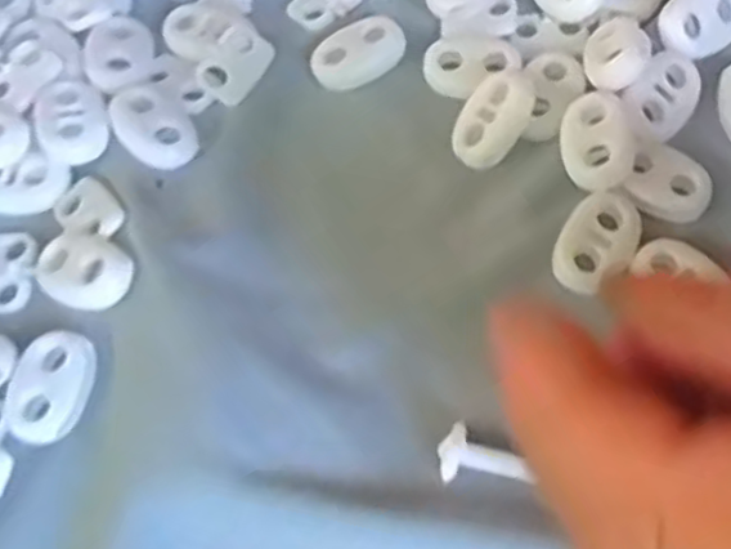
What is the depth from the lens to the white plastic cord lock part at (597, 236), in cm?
17.6
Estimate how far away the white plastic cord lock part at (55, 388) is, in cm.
16.9
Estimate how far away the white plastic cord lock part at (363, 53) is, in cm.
19.8
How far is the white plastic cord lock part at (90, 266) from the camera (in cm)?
17.8
